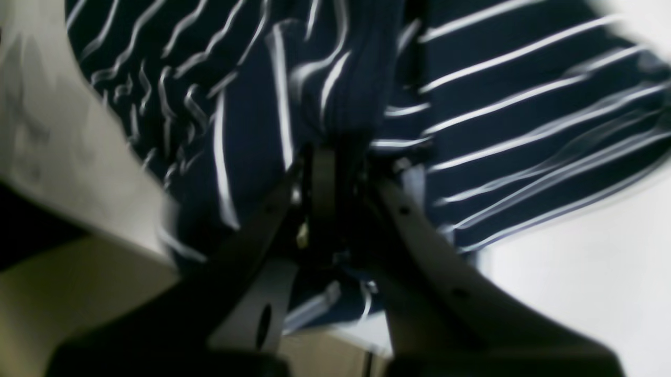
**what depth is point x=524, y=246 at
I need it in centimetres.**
The depth is 23.4 centimetres.

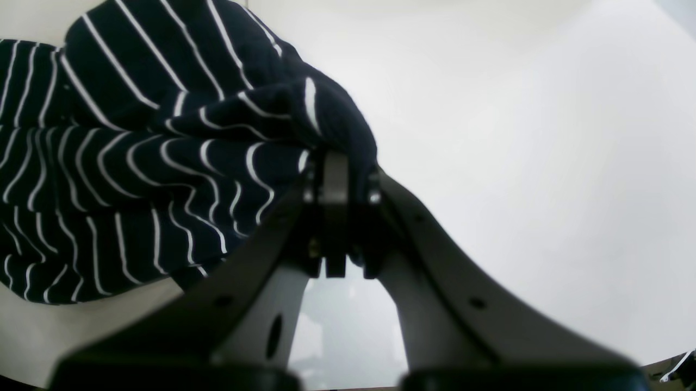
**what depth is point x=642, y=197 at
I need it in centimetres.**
The depth is 28.8 centimetres.

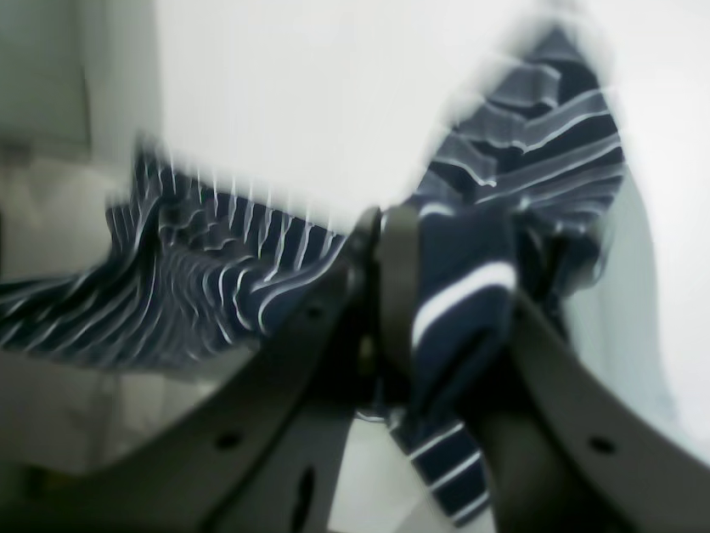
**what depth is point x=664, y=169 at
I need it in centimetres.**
The depth is 25.9 centimetres.

